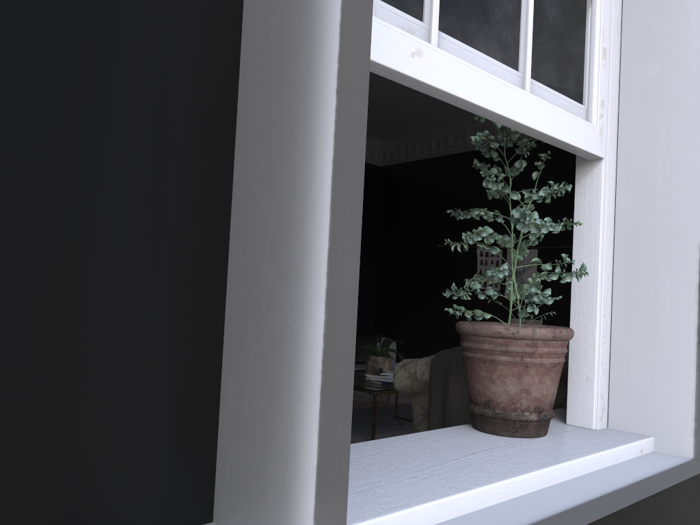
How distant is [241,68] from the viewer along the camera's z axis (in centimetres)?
109

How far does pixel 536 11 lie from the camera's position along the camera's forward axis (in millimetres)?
1818

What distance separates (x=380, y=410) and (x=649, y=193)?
17.9 feet

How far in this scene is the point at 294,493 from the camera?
0.90 meters

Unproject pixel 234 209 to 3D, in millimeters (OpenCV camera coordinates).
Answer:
(-206, -116, 1075)

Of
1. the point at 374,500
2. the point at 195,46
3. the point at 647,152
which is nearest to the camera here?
the point at 195,46

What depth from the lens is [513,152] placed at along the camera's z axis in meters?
8.24

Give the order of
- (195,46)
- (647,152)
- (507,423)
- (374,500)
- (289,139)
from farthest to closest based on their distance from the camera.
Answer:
(647,152), (507,423), (374,500), (195,46), (289,139)

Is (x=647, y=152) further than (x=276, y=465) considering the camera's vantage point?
Yes

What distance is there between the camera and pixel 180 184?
1016 millimetres

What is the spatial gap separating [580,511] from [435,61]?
3.59 ft

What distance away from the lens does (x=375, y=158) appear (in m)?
9.93

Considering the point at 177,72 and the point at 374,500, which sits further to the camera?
the point at 374,500

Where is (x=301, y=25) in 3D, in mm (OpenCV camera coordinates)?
(-78, -396, 963)

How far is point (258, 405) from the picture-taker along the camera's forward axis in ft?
3.22

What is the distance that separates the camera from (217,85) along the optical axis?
3.48 feet

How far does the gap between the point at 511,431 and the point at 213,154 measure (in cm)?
129

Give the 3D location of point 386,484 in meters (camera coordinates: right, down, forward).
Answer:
(0.08, 0.46, 1.33)

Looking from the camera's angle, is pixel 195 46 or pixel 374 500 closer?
pixel 195 46

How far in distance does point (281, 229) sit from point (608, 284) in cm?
152

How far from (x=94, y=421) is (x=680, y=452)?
1.79 metres

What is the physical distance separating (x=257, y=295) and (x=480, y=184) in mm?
7966

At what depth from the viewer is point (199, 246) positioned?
1040 mm
